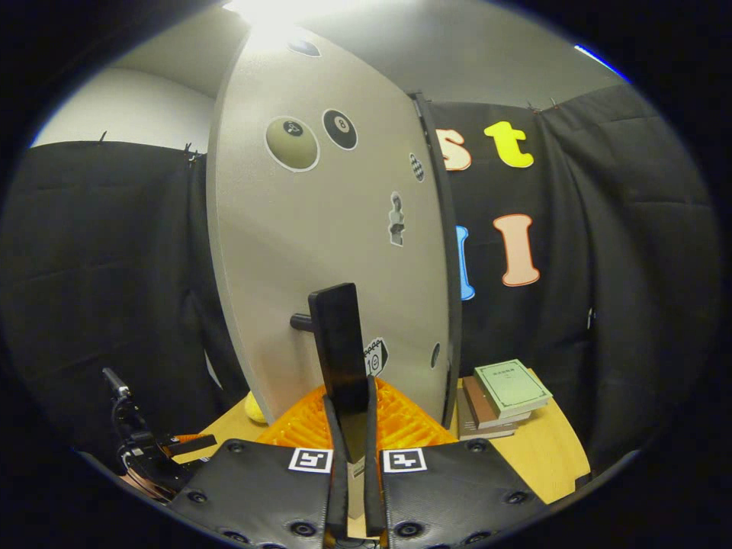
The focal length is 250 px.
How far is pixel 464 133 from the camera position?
785mm

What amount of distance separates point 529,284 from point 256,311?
39.13 inches

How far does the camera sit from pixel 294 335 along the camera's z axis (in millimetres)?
117

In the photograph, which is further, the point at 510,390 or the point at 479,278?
the point at 479,278

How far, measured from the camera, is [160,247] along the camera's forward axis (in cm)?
88.2

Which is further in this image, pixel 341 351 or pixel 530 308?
pixel 530 308

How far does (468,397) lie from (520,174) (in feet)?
3.110

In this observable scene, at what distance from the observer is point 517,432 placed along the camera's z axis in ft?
1.483

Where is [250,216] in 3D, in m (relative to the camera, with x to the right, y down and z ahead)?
(-0.052, -0.030, 0.099)

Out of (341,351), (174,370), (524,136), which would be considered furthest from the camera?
(174,370)

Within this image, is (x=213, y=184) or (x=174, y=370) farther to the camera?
(x=174, y=370)

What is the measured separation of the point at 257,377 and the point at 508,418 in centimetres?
71.1

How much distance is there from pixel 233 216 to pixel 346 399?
114mm

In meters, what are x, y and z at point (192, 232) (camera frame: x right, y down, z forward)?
(-0.886, -0.255, 1.007)

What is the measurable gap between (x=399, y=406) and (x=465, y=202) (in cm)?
88.6

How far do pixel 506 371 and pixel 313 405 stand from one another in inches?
30.21

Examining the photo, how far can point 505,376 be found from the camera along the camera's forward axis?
60.8cm

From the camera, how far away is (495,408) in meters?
0.501

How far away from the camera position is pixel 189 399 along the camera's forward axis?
90.1cm

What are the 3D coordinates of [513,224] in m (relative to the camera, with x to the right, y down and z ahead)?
(0.568, -0.220, 0.799)

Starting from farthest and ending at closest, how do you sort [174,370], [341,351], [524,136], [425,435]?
1. [174,370]
2. [524,136]
3. [341,351]
4. [425,435]

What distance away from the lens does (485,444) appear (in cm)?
5.7

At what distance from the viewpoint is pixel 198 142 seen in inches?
40.98
